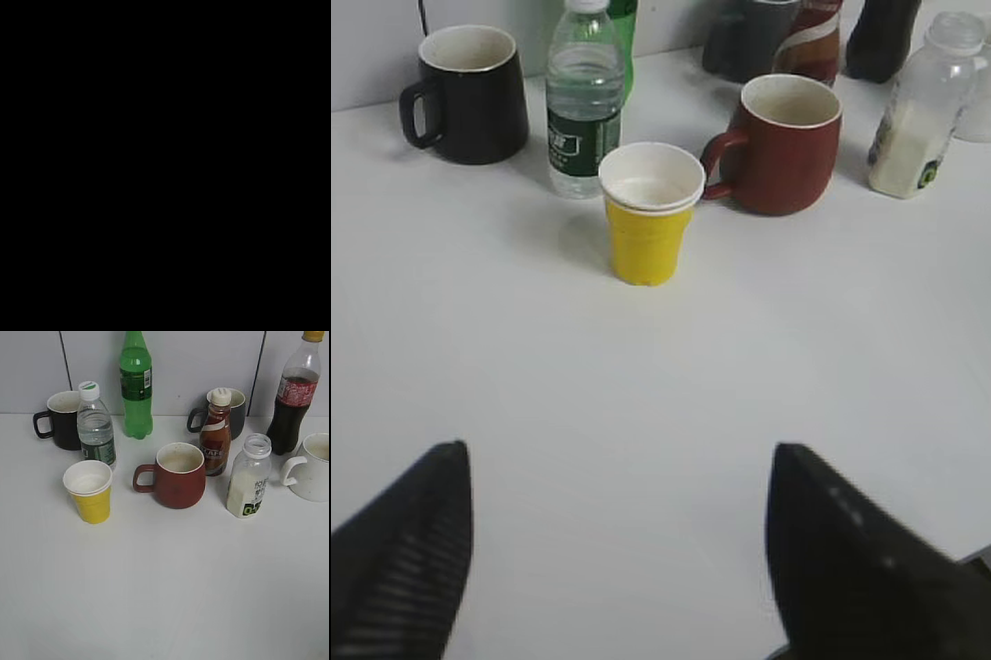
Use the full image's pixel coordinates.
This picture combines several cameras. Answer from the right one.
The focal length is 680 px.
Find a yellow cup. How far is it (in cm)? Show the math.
Pixel: (647, 213)
Edges: (647, 142), (667, 281)
Apparent size = √((667 − 647)² + (281 − 142)²) = 140 px
Real size ≈ 9.8 cm
Distance = focal length × real size ÷ apparent size = 680 × 9.8 ÷ 140 = 47.6 cm
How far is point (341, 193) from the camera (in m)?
0.56
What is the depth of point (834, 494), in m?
0.10
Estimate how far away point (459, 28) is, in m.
0.58
